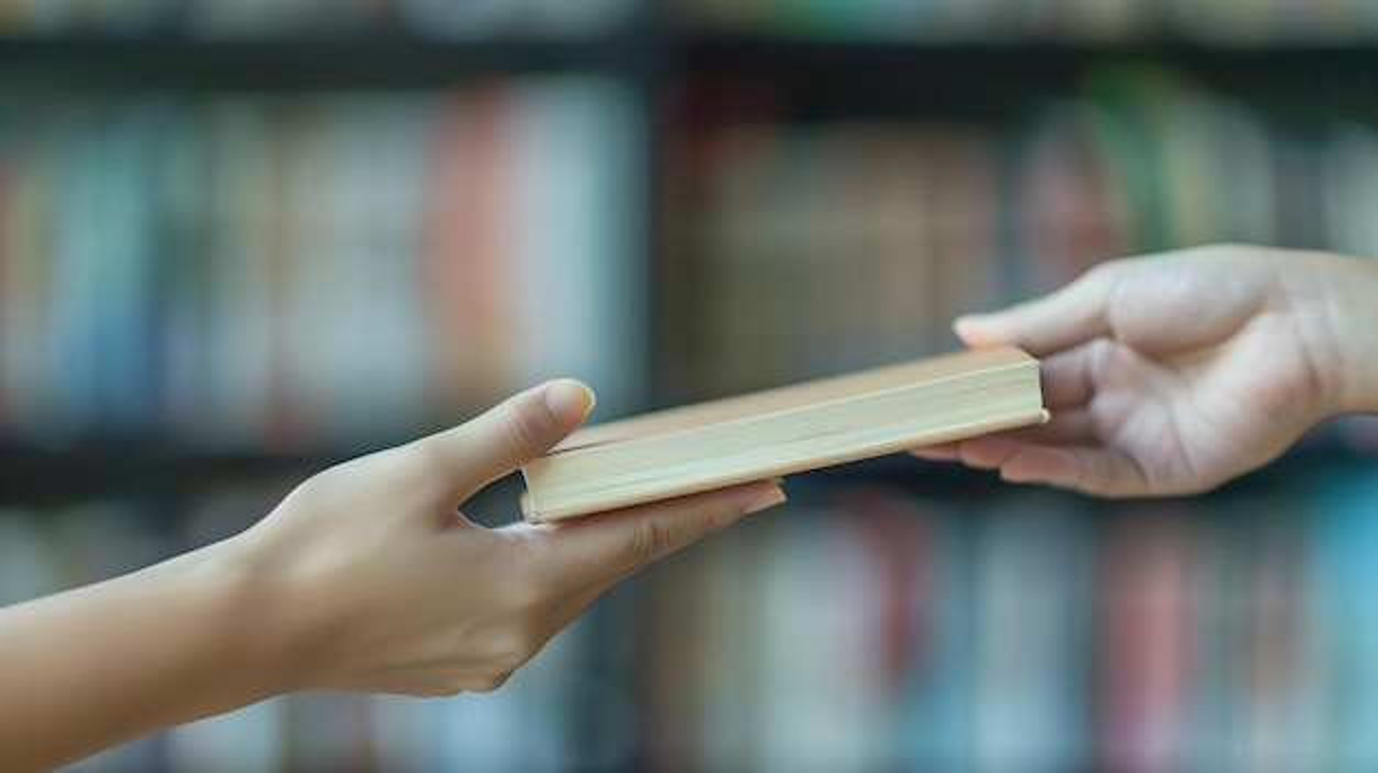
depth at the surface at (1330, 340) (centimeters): 84.2
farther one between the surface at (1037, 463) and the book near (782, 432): surface at (1037, 463)
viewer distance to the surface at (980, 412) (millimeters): 691
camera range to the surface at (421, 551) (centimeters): 68.7
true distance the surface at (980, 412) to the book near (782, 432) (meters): 0.068
